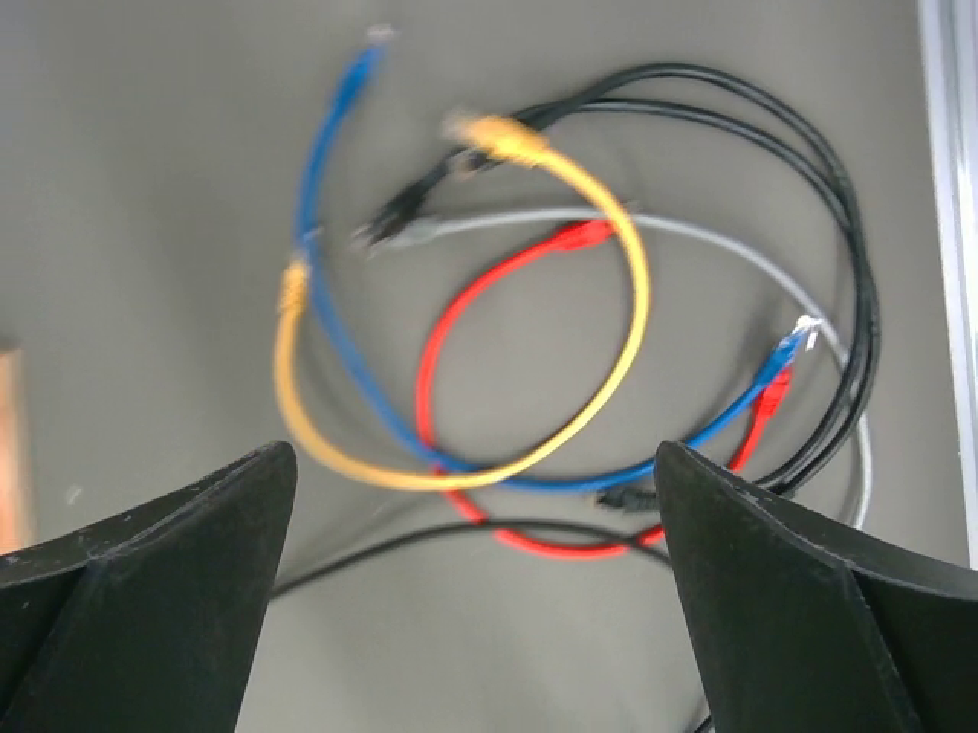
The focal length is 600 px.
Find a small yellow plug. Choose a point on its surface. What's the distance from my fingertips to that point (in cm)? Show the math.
Where the fingertips would meet: at (473, 452), depth: about 14.9 cm
Small yellow plug: at (505, 138), depth: about 28.9 cm
Forward = object depth - fingertip depth = 28.9 - 14.9 = 14.0 cm
Right of the fingertips: about 1.2 cm
Down from the fingertips: about -13.3 cm
Distance = sqrt(forward^2 + right^2 + down^2) = sqrt(14.0^2 + 1.2^2 + (-13.3)^2) = 19.3 cm
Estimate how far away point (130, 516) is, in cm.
9.4
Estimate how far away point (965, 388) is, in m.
0.356
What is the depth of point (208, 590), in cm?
10.1
